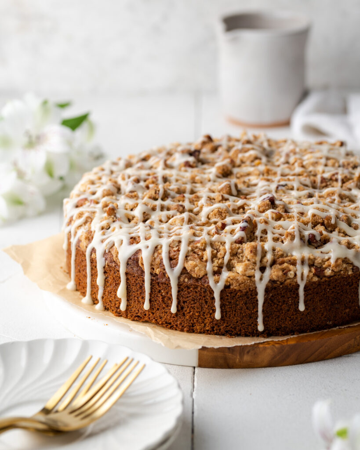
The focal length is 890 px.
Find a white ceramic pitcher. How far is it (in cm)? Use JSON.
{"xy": [262, 67], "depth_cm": 95.0}
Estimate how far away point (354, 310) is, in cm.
60.8
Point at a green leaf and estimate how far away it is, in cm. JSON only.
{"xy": [75, 121], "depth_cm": 85.6}
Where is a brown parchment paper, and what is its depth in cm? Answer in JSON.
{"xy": [55, 282], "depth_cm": 65.8}
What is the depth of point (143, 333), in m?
0.604
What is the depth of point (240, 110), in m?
0.990
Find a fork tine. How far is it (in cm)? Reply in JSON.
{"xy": [113, 394], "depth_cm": 53.8}
